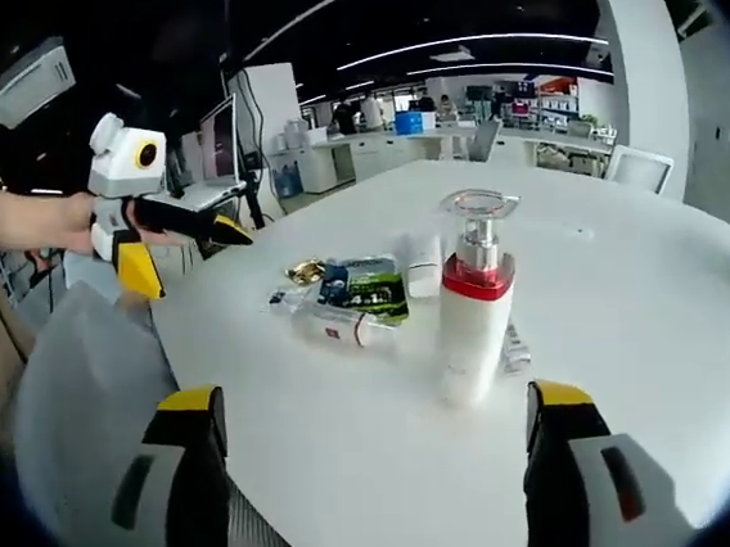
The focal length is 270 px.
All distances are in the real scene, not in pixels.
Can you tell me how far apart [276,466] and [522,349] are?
229 millimetres

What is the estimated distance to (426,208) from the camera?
0.590m

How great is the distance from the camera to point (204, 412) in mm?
76

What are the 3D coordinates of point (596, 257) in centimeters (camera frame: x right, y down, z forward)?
(36.7, -2.3, 31.2)

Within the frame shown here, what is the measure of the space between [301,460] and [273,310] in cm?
22.7

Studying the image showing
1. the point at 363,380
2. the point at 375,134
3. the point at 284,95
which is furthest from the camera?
the point at 284,95

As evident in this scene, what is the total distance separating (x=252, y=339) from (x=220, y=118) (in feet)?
2.101

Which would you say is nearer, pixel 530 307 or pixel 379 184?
pixel 530 307

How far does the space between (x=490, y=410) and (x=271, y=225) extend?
0.674m

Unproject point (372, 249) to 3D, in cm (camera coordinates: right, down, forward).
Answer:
(1.2, -4.1, 46.4)

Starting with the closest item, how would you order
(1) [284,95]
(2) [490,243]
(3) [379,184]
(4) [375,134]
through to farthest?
1. (2) [490,243]
2. (3) [379,184]
3. (4) [375,134]
4. (1) [284,95]

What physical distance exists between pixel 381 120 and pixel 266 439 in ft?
14.661

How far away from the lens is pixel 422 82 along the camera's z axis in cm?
464.4

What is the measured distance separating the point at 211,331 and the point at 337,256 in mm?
245

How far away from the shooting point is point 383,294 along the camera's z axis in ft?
1.137

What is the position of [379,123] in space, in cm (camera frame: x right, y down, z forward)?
(21.8, -238.1, 383.6)

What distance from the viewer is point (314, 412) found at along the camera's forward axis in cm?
21.7

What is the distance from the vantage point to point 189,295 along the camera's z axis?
0.448 m

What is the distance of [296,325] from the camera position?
1.075 feet

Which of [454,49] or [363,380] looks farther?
[454,49]

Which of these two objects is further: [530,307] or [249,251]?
[249,251]

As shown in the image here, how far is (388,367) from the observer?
0.815 ft

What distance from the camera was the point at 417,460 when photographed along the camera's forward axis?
0.538ft
